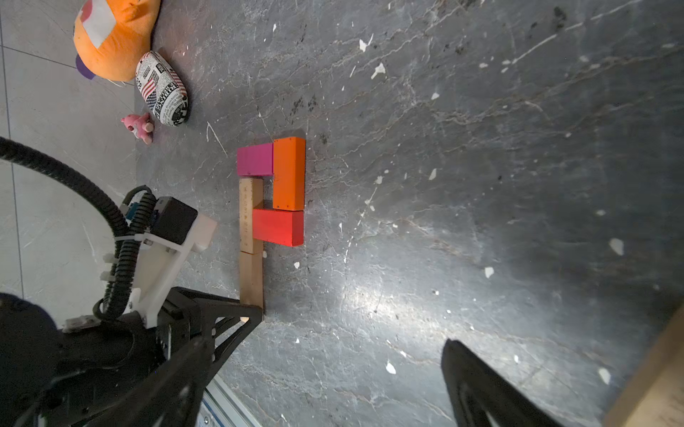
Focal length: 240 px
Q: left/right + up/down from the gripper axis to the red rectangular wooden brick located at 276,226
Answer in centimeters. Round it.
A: 5 to the left, 2 down
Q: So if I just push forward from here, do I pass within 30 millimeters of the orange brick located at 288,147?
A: nope
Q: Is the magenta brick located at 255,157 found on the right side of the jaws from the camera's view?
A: nope
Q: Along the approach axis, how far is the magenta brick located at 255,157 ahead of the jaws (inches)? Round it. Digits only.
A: 7
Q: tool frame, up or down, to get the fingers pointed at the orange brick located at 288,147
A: up
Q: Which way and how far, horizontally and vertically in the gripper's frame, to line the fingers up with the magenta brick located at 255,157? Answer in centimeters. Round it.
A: 8 to the left, 3 up
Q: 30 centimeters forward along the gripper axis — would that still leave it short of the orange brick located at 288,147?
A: nope
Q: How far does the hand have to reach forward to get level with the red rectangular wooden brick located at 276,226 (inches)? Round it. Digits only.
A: 5
